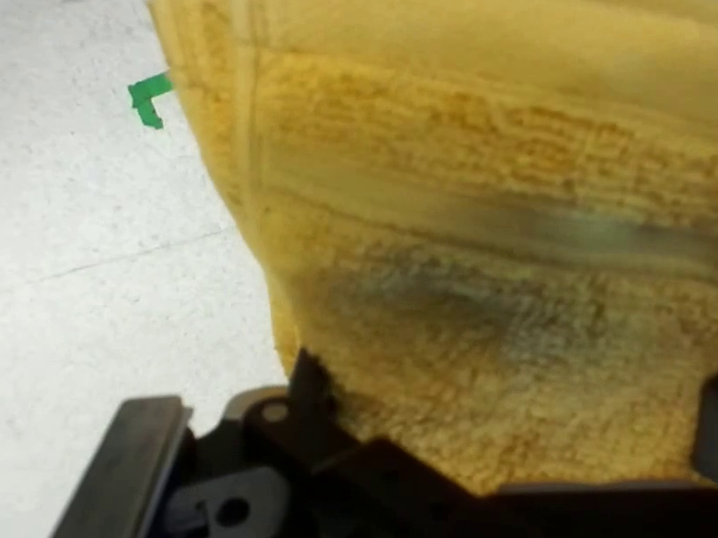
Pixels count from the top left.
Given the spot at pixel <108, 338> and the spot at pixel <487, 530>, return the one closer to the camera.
spot at pixel <487, 530>
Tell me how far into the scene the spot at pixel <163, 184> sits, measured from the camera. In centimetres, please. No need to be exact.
81
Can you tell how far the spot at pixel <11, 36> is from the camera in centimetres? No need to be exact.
79
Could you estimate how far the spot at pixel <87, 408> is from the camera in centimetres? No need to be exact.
97
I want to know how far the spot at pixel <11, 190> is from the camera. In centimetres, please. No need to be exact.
86
